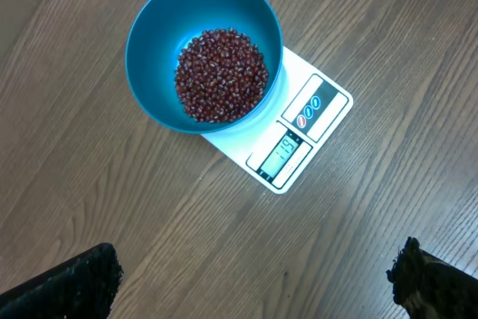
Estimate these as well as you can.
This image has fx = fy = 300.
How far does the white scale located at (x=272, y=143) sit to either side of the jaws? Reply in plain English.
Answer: The side offset from the fingertips to the white scale works out to 12mm right.
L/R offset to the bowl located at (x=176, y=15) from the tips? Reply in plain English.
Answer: Measured sideways from the fingers, the position of the bowl is 100mm left.
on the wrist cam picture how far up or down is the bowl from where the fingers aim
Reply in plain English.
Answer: On the wrist cam picture, the bowl is away from where the fingers aim, vertically, by 69mm up.
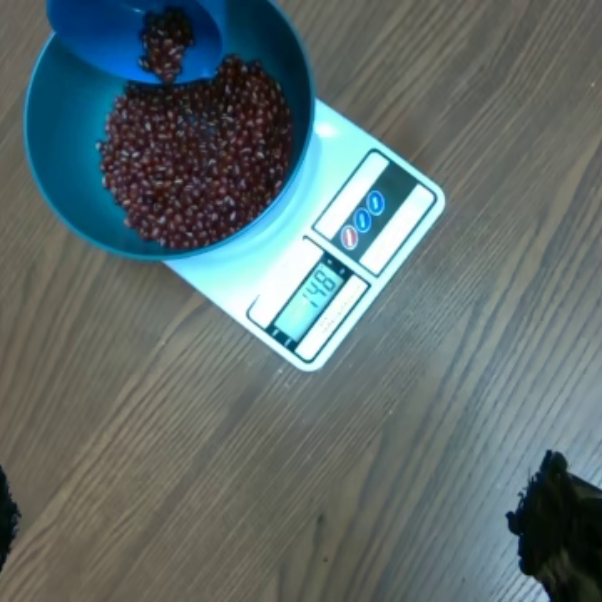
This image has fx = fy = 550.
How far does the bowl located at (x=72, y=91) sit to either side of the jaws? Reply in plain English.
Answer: The side offset from the fingertips to the bowl located at (x=72, y=91) works out to 127mm left.
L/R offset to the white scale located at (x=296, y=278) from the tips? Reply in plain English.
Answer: Measured sideways from the fingers, the position of the white scale is 12mm right.
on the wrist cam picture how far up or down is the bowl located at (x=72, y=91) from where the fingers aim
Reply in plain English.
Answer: On the wrist cam picture, the bowl located at (x=72, y=91) is away from where the fingers aim, vertically, by 42mm up.
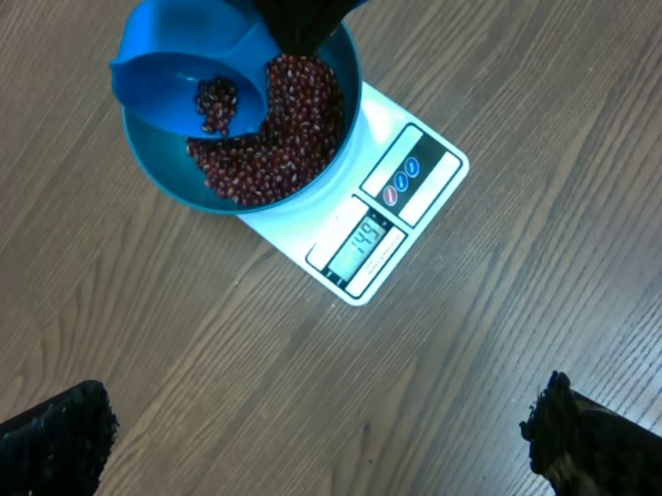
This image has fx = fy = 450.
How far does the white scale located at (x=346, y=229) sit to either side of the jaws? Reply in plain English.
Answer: The side offset from the fingertips to the white scale works out to 12mm right.
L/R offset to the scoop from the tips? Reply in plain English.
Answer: Measured sideways from the fingers, the position of the scoop is 70mm left.
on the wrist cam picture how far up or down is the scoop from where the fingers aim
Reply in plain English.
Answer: On the wrist cam picture, the scoop is away from where the fingers aim, vertically, by 68mm up.
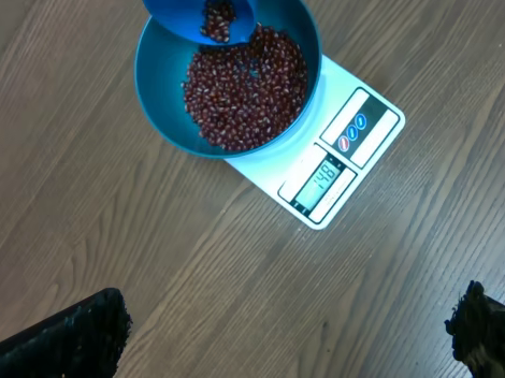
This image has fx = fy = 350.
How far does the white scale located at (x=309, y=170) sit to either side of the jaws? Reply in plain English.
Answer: The side offset from the fingertips to the white scale works out to 12mm right.
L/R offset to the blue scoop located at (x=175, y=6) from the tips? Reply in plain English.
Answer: Measured sideways from the fingers, the position of the blue scoop located at (x=175, y=6) is 103mm left.
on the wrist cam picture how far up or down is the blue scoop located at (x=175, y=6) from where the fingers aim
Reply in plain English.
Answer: On the wrist cam picture, the blue scoop located at (x=175, y=6) is away from where the fingers aim, vertically, by 79mm up.
